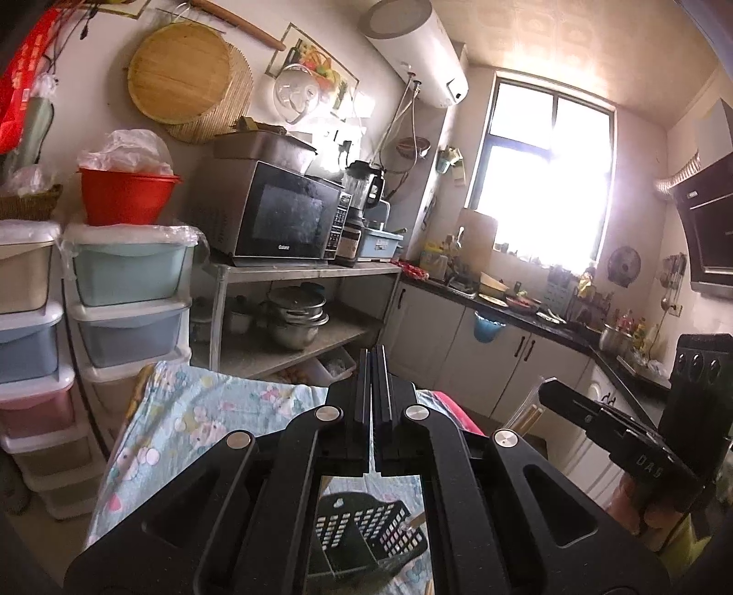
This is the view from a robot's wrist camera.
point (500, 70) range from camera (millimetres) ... 1632
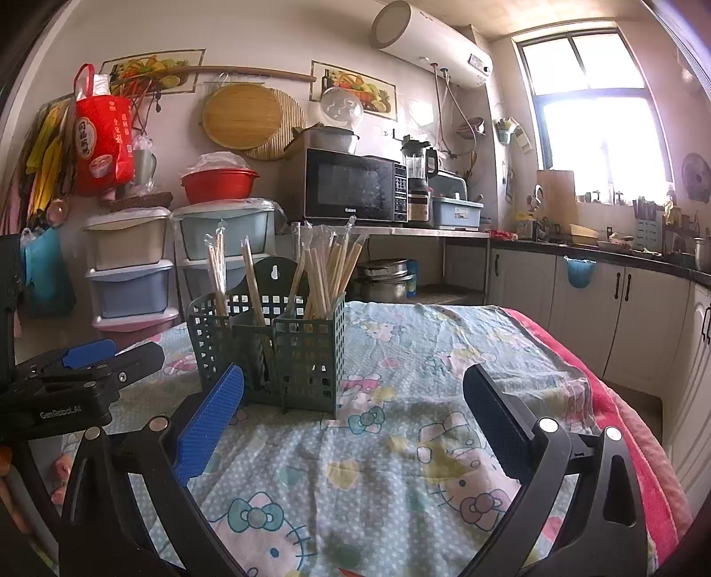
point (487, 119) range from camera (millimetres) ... 1492
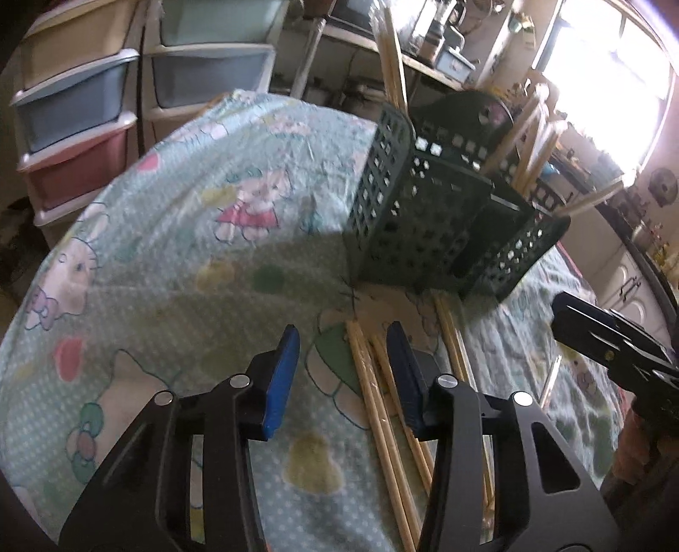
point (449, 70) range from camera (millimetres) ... 945
